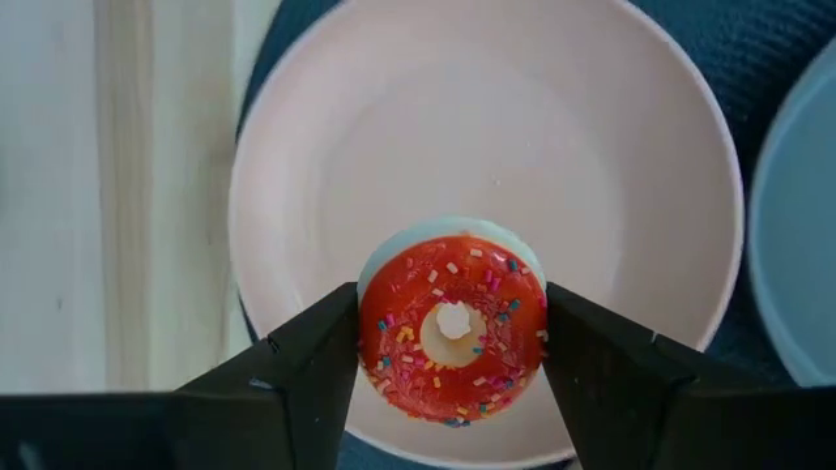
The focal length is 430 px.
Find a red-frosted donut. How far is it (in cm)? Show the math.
Location: (453, 330)
Endpoints: (453, 236), (453, 426)
Size in the image = 426 − 236 = 190 px
Actual size ≈ 4.4 cm
Distance = focal length × actual size / size in the image = 430 × 4.4 / 190 = 10.0 cm
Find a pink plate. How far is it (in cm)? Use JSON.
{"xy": [393, 145], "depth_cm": 18.7}
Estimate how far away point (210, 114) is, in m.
0.203
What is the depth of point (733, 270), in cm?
15.0
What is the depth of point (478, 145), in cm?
18.2
